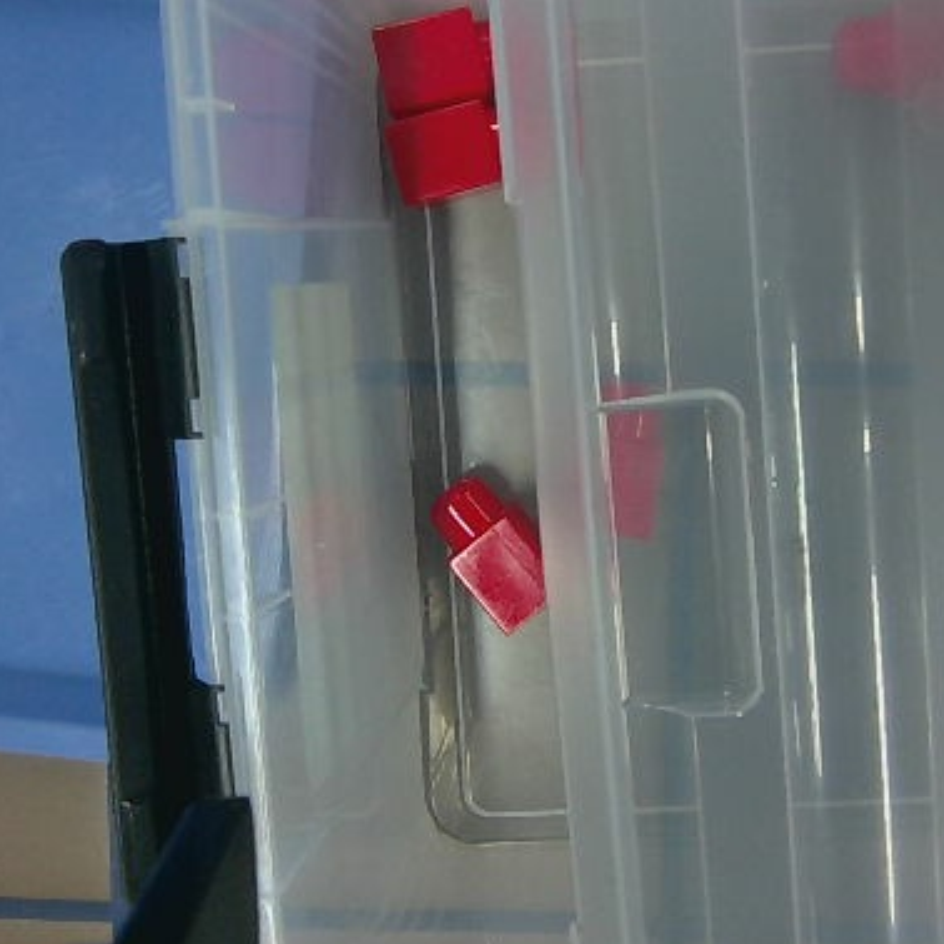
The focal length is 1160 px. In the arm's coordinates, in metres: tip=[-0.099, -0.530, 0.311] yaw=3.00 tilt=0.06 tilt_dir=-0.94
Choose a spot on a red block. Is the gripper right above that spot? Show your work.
Red block: at (490, 535)
Going straight down, the gripper lands at: (582, 490)
Offset right in the picture ≈ -0.036 m
Offset up in the picture ≈ -0.013 m
Picture right, in the arm's axes = (cos(yaw), sin(yaw)) = (cos(3.00), sin(3.00)) = (-0.990, 0.141)
Picture up, in the arm's axes = (-sin(yaw), cos(yaw)) = (-0.141, -0.990)
Move = offset right * picture right + offset up * picture up = -0.036 * (-0.990, 0.141) + (-0.013) * (-0.141, -0.990) = (0.037, 0.008) m
Goal = tip + move = (-0.099, -0.530) + (0.037, 0.008) = (-0.062, -0.522) m
Distance to move = sqrt(0.037^2 + 0.008^2) = 0.038 m
Lined up (within 0.02 m)? 0.038 >= 0.02, so no
